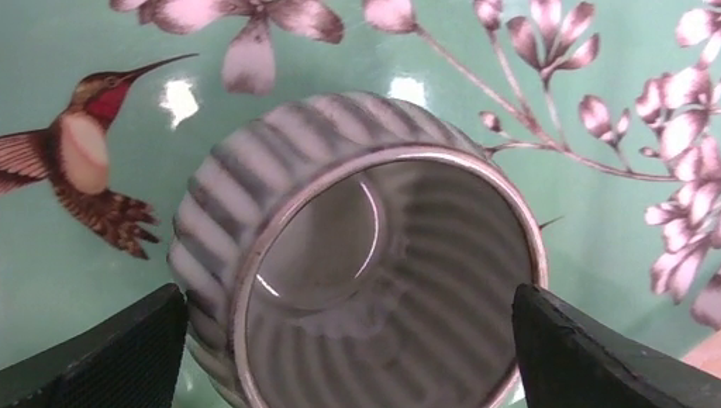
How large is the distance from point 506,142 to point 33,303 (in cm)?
17.7

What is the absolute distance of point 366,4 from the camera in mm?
206

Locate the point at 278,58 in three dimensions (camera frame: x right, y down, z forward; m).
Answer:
(-0.027, -0.047, 0.199)

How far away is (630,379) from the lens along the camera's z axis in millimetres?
88

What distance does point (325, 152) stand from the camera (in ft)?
0.42

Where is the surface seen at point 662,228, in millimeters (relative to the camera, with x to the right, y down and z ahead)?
(142, 12, 288)

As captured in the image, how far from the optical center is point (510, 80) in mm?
235

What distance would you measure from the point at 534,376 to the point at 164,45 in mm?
140

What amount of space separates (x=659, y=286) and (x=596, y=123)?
0.10 metres

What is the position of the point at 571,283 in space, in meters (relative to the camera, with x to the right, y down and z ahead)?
(0.094, 0.036, 0.273)

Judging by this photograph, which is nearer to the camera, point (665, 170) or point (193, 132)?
point (193, 132)

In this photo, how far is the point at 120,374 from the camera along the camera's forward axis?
0.10m

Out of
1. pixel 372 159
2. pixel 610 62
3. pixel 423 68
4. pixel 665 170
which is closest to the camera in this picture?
pixel 372 159

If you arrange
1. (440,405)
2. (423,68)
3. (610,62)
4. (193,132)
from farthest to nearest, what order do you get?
(610,62) > (423,68) > (193,132) > (440,405)

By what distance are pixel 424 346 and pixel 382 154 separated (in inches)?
2.86

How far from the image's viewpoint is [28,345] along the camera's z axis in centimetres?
18.8

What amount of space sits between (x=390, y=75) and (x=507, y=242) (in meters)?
0.08

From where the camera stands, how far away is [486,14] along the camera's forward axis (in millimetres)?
225

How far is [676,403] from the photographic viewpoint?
0.08m

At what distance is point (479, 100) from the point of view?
23.2 cm

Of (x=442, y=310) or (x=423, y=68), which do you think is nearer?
(x=442, y=310)

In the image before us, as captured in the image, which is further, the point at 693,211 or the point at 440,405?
the point at 693,211
